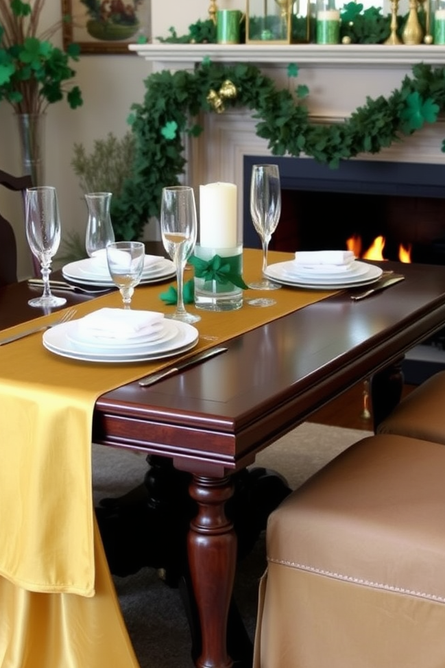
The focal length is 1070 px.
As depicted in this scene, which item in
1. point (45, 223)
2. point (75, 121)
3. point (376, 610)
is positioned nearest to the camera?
point (376, 610)

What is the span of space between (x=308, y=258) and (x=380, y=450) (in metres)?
0.59

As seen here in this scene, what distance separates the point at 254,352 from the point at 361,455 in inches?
15.3

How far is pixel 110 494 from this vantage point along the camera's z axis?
3283mm

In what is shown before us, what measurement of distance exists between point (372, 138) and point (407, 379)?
3.50ft

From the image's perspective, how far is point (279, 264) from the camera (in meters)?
2.76

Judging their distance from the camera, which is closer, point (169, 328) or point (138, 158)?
point (169, 328)

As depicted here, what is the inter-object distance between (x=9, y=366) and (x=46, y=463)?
0.22m

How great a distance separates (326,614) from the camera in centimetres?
203

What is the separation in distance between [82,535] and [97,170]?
3498mm

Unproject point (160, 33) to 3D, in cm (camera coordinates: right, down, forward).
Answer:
(-26, -127, 445)

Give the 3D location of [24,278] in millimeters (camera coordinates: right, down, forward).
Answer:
(-1080, -305, 5791)

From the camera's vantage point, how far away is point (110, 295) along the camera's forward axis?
8.43 feet

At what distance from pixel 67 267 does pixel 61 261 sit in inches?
102

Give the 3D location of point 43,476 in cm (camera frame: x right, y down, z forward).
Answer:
(-32, 25, 190)

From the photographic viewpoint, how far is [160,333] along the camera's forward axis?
2068 millimetres

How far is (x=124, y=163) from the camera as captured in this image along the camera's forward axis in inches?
203

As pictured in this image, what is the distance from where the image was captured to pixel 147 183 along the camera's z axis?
4297 mm

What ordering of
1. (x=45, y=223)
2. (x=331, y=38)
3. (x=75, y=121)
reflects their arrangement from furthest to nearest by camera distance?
(x=75, y=121) → (x=331, y=38) → (x=45, y=223)

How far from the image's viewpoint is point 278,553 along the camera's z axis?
2.05 meters

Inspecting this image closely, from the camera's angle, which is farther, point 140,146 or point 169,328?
point 140,146

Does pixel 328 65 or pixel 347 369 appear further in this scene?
pixel 328 65

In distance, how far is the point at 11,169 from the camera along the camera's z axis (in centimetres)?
541
